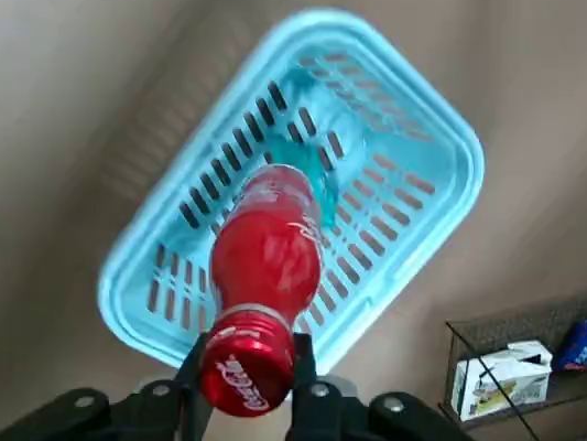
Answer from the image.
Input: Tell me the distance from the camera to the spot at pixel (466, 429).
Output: 79.4 cm.
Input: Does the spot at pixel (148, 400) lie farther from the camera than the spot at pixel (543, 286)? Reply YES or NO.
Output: NO.
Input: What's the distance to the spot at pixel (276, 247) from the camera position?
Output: 17.6 cm.
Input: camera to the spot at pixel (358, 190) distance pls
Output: 50.8 cm.
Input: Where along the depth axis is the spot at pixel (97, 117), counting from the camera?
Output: 45.2 cm.
